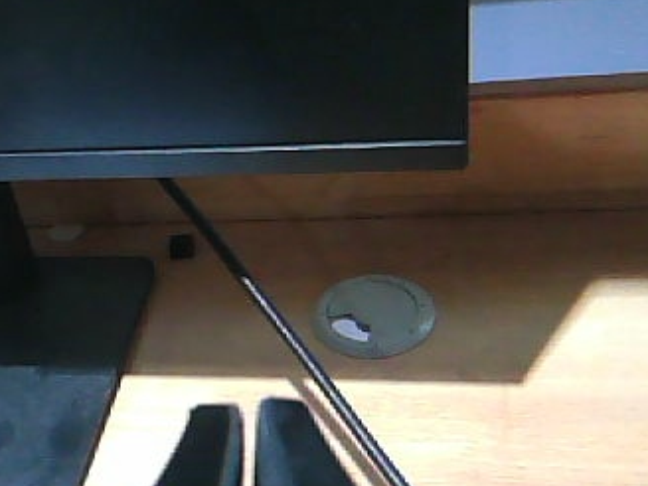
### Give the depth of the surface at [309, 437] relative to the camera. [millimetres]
Looks like 107 millimeters.

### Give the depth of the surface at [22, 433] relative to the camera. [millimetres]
Looks like 487 millimeters.

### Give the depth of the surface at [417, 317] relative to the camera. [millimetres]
Looks like 544 millimeters.

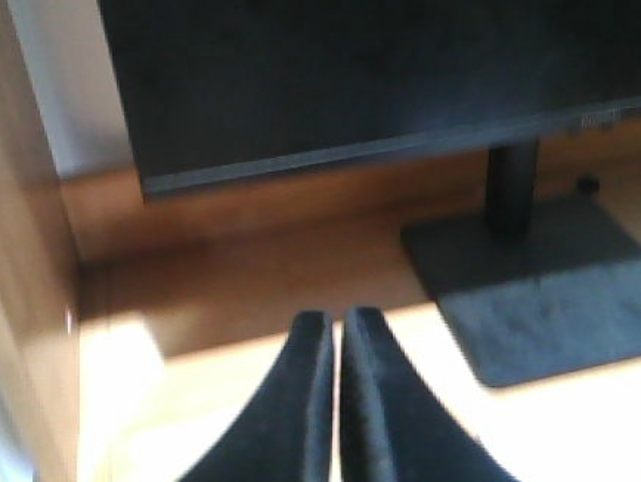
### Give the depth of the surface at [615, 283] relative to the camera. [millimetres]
Looks like 540 millimeters.

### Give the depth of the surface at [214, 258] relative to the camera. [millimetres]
Looks like 611 millimeters.

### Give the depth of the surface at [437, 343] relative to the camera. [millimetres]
Looks like 513 millimeters.

